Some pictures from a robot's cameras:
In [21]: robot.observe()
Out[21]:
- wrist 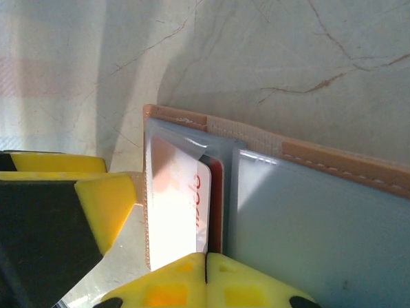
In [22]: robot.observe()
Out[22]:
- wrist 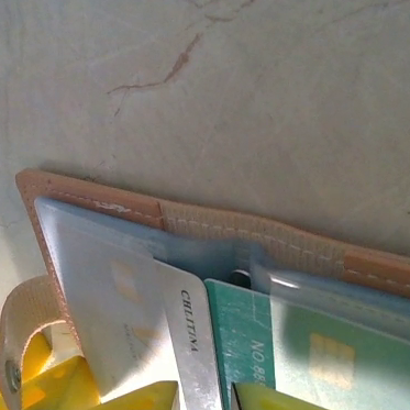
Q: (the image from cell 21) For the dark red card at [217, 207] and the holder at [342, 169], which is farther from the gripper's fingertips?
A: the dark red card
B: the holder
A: B: the holder
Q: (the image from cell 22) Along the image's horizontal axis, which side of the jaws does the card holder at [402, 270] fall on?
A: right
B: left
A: A: right
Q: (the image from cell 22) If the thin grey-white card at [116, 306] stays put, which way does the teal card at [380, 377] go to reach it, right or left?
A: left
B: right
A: A: left
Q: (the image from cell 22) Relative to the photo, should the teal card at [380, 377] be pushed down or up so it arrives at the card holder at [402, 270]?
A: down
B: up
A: B: up
